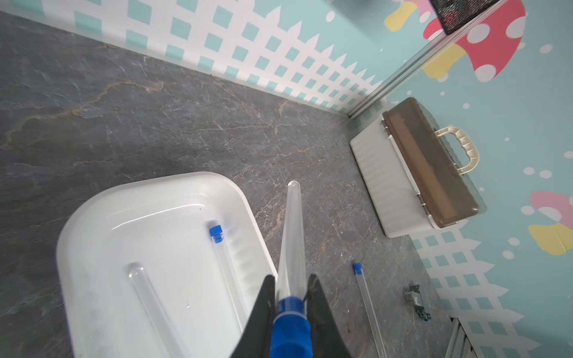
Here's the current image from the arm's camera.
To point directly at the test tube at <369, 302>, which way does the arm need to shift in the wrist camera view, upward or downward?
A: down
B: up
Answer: A
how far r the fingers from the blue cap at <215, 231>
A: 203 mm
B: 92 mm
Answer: A
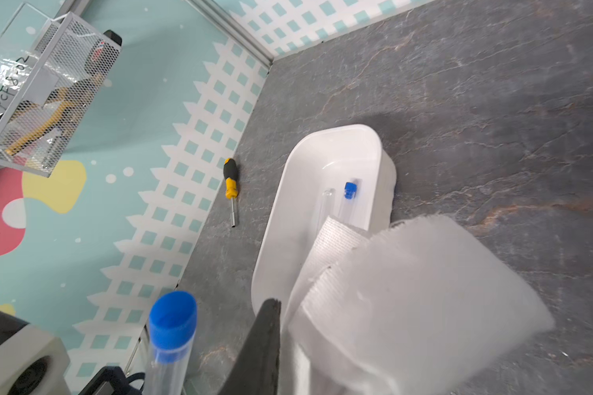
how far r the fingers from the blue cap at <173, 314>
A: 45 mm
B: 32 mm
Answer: A
